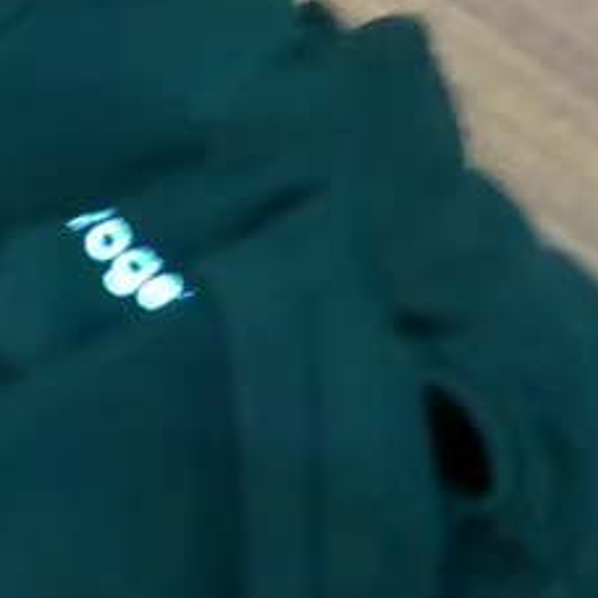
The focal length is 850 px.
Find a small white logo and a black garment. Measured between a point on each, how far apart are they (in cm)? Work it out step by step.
Small white logo: at (108, 242), depth ≈ 22.0 cm
Black garment: at (486, 441), depth ≈ 22.8 cm
Difference in the image plane ≈ 11.3 cm
Depth difference = 22.8 - 22.0 = 0.8 cm
Straight-line distance = √(difference in the image plane² + depth difference²) = √(11.3² + 0.8²) = 11.3 cm
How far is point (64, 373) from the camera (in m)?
0.21
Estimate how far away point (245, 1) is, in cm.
23.5
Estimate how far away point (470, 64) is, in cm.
25.6
